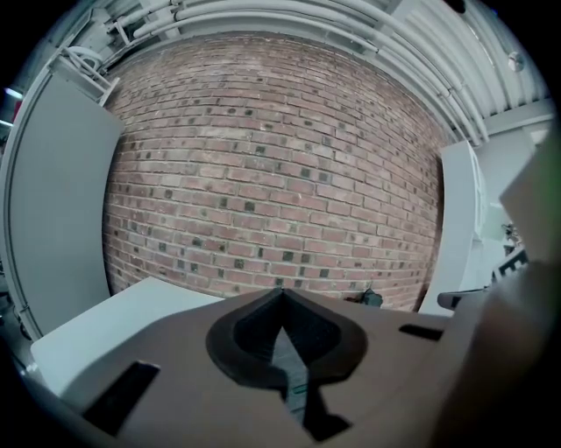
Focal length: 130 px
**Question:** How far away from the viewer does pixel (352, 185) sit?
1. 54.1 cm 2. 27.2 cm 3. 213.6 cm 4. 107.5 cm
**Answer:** 1.

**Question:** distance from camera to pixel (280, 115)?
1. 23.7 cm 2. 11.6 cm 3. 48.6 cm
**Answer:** 3.

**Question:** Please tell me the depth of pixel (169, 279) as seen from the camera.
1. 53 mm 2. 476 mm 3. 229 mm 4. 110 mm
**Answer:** 2.

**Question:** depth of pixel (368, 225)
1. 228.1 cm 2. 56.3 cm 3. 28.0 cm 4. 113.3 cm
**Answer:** 2.

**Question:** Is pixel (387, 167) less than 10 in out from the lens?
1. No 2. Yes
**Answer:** 1.

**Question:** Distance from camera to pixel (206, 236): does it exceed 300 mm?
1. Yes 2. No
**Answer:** 1.

